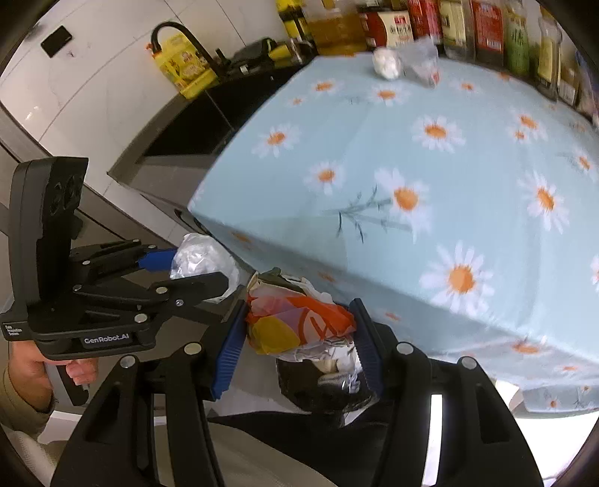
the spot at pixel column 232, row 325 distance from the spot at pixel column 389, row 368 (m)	0.066
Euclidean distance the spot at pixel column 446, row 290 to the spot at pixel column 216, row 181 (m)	0.266
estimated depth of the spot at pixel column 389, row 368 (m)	0.068
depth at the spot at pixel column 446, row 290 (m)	0.127
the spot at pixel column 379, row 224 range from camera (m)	0.165
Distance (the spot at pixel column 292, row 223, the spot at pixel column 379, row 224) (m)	0.073
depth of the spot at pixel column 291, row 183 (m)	0.216
